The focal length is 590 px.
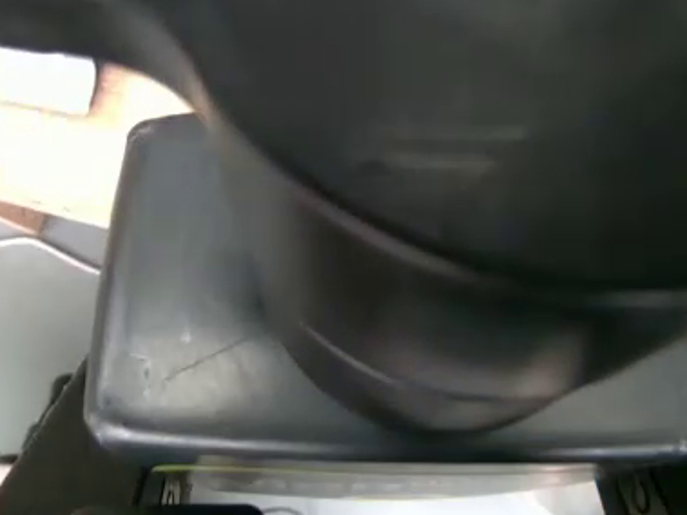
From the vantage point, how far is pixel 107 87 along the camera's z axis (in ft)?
1.34

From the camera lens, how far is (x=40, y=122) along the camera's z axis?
40.0cm

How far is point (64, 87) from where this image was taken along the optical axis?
398 mm

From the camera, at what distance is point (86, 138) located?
40.2 centimetres

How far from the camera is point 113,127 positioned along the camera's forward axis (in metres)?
0.41

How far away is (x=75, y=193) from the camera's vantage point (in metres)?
0.40

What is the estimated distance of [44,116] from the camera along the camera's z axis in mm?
401

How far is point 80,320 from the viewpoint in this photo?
3.373 ft

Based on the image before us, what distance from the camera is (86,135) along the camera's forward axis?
40.3cm
